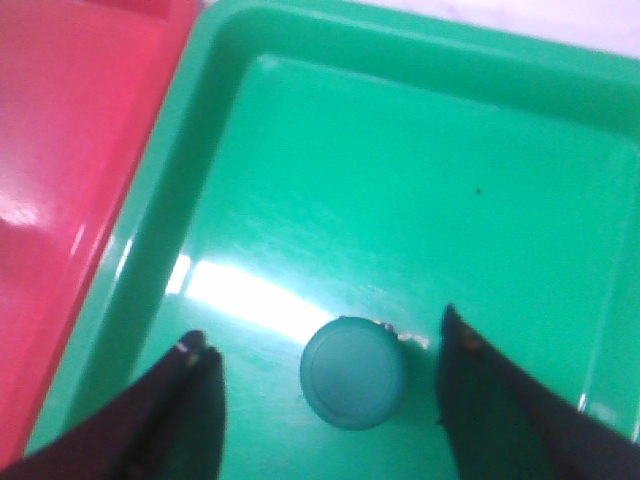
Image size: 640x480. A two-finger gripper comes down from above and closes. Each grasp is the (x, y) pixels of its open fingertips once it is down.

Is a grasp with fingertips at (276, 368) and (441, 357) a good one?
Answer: Yes

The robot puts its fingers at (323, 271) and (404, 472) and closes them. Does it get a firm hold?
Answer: Yes

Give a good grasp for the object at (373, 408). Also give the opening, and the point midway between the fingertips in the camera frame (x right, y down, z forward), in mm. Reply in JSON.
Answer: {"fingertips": [[306, 314], [414, 426]], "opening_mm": 61, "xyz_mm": [17, 57, 201]}

